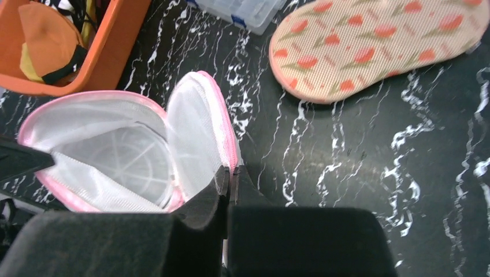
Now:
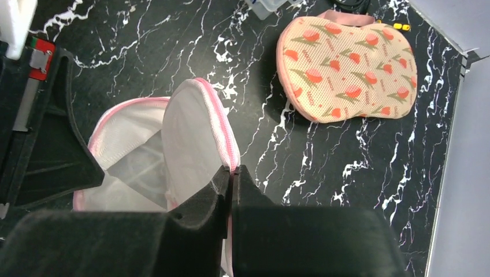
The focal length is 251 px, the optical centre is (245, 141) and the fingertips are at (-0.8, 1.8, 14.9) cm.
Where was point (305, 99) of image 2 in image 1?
[303, 86]
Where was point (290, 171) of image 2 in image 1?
[319, 157]
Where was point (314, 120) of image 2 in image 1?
[323, 102]
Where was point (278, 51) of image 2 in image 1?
[269, 56]
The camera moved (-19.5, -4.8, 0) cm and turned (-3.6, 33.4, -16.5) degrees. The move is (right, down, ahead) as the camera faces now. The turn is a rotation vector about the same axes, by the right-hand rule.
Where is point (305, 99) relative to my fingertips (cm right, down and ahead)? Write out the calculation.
Same point in image 1: (303, 86)
Lens distortion: small
Without the rotation = (303, 86) rotated by (3.6, -33.4, 16.5) degrees = (170, 65)
Shift in x = 170 - 305 = -135 px
Pixels from centre = 170 - 245 = -75 px
Depth = (focal length * move right - pixels from centre * move ahead) / shift = (251 * (-19.5) - (-75) * 0) / (-135) = (-4894.5 - 0) / (-135) = -4894.5 / (-135) = 36.3 cm
Right of the camera = (x - centre x) * depth / focal length = (305 - 245) * 36.3 / 251 = 8.7 cm
Down from the camera = (y - centre y) * depth / focal length = (99 - 141) * 36.3 / 251 = -6.1 cm
Offset = (right, down, depth) - fingertips = (8.7, -6.1, 36.3) - (-0.8, 1.8, 14.9) = (9.5, -7.9, 21.4) cm
Between the fingers? no
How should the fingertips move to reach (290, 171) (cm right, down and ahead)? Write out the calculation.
Same point in image 1: (319, 157)
Lens distortion: small
Without the rotation = (319, 157) rotated by (3.6, -33.4, 16.5) degrees = (165, 140)
Shift in x = 165 - 290 = -125 px
Pixels from centre = 165 - 245 = -80 px
Depth = (focal length * move right - pixels from centre * move ahead) / shift = (251 * (-19.5) - (-80) * 0) / (-125) = (-4894.5 - 0) / (-125) = -4894.5 / (-125) = 39.2 cm
Right of the camera = (x - centre x) * depth / focal length = (290 - 245) * 39.2 / 251 = 7.0 cm
Down from the camera = (y - centre y) * depth / focal length = (171 - 141) * 39.2 / 251 = 4.7 cm
Offset = (right, down, depth) - fingertips = (7.0, 4.7, 39.2) - (-0.8, 1.8, 14.9) = (7.8, 2.9, 24.3) cm
Between the fingers? no
